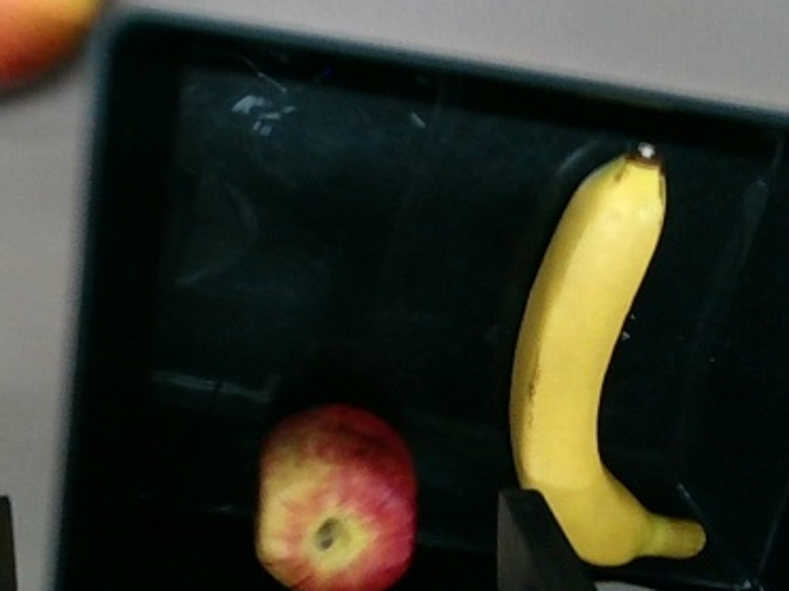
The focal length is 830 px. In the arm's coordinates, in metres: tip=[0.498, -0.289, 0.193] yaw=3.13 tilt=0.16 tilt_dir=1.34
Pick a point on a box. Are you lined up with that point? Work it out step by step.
Box: pixel (322, 217)
Going straight down, the gripper lands at: (304, 231)
Error right in the picture: about 0.008 m
Error up in the picture: about 0.006 m
Picture right, in the arm's axes = (cos(yaw), sin(yaw)) = (cos(3.13), sin(3.13)) = (-1.000, 0.012)
Picture up, in the arm's axes = (-sin(yaw), cos(yaw)) = (-0.012, -1.000)
Move = error right * picture right + error up * picture up = 0.008 * (-1.000, 0.012) + 0.006 * (-0.012, -1.000) = (-0.008, -0.006) m
Goal = tip + move = (0.498, -0.289) + (-0.008, -0.006) = (0.490, -0.295) m
Distance to move = sqrt((-0.008)^2 + (-0.006)^2) = 0.010 m
Lined up (within 0.02 m)? 0.010 < 0.02, so yes
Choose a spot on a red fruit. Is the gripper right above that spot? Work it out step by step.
Red fruit: pixel (337, 468)
Going straight down, the gripper lands at: (304, 231)
Error right in the picture: about 0.013 m
Error up in the picture: about -0.080 m
Picture right, in the arm's axes = (cos(yaw), sin(yaw)) = (cos(3.13), sin(3.13)) = (-1.000, 0.012)
Picture up, in the arm's axes = (-sin(yaw), cos(yaw)) = (-0.012, -1.000)
Move = error right * picture right + error up * picture up = 0.013 * (-1.000, 0.012) + (-0.080) * (-0.012, -1.000) = (-0.012, 0.080) m
Goal = tip + move = (0.498, -0.289) + (-0.012, 0.080) = (0.486, -0.209) m
Distance to move = sqrt((-0.012)^2 + 0.080^2) = 0.081 m
Lined up (within 0.02 m)? 0.081 >= 0.02, so no
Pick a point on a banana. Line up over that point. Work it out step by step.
Banana: pixel (600, 249)
Going straight down, the gripper lands at: (304, 231)
Error right in the picture: about 0.117 m
Error up in the picture: about 0.001 m
Picture right, in the arm's axes = (cos(yaw), sin(yaw)) = (cos(3.13), sin(3.13)) = (-1.000, 0.012)
Picture up, in the arm's axes = (-sin(yaw), cos(yaw)) = (-0.012, -1.000)
Move = error right * picture right + error up * picture up = 0.117 * (-1.000, 0.012) + 0.001 * (-0.012, -1.000) = (-0.117, 0.000) m
Goal = tip + move = (0.498, -0.289) + (-0.117, 0.000) = (0.381, -0.289) m
Distance to move = sqrt((-0.117)^2 + 0.000^2) = 0.117 m
Lined up to begin with (within 0.02 m)? 0.117 >= 0.02, so no
